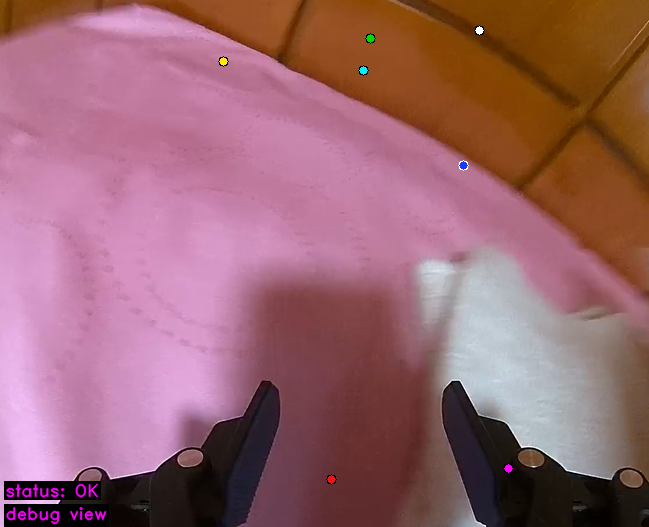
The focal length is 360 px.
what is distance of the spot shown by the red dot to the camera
Approximately 0.137 meters.
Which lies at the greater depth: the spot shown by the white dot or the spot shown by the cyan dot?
The spot shown by the cyan dot.
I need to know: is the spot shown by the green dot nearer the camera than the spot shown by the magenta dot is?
No.
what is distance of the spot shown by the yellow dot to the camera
Approximately 0.353 meters.
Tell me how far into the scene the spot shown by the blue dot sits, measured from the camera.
Approximately 0.402 meters.
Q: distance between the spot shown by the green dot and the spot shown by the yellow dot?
Approximately 0.177 meters.
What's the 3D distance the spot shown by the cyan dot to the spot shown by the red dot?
Approximately 0.444 meters.
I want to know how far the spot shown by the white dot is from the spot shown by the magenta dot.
Approximately 0.445 meters.
